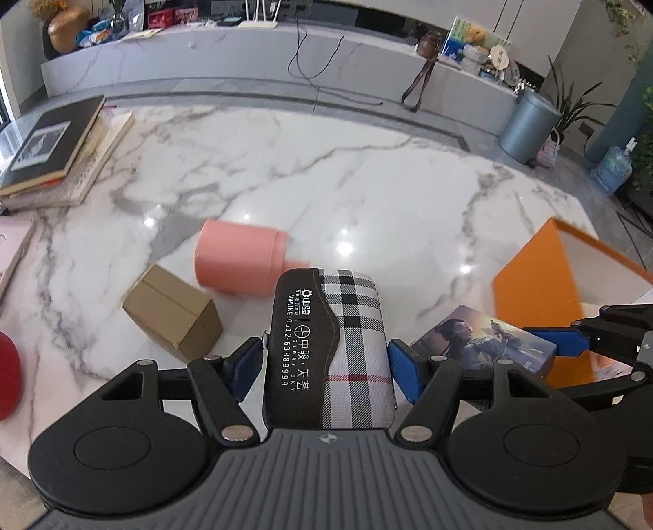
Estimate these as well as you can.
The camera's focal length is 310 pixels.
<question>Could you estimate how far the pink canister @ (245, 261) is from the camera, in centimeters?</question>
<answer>22.8</answer>
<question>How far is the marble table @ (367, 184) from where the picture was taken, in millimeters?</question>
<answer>378</answer>
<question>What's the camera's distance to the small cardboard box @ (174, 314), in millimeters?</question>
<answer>184</answer>
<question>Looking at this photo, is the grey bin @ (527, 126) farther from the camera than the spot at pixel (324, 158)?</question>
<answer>yep</answer>
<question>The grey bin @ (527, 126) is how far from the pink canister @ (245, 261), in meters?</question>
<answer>1.703</answer>
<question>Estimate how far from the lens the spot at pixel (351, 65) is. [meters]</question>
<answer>1.285</answer>
